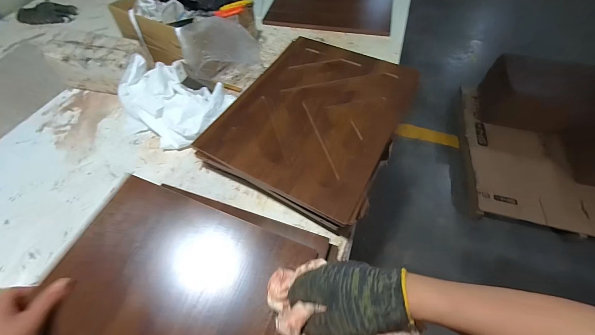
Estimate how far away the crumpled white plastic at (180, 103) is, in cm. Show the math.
Opposite edges: (130, 59), (226, 109)
Actual size ≈ 25.6 cm
Size in the image = √((226 − 130)² + (109 − 59)²) = 108 px
Focal length ≈ 260 px
Depth = focal length × actual size / size in the image = 260 × 25.6 / 108 = 61.6 cm
